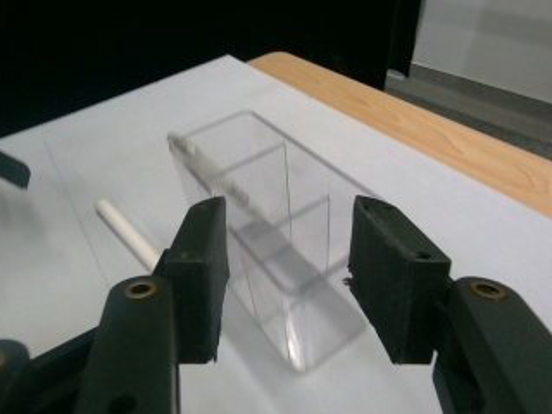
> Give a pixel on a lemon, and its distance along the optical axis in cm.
This photo doesn't show any lemon.
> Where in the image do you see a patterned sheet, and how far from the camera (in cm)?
This photo doesn't show any patterned sheet.
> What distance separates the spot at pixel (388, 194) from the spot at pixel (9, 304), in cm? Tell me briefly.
They're about 31.6 centimetres apart.
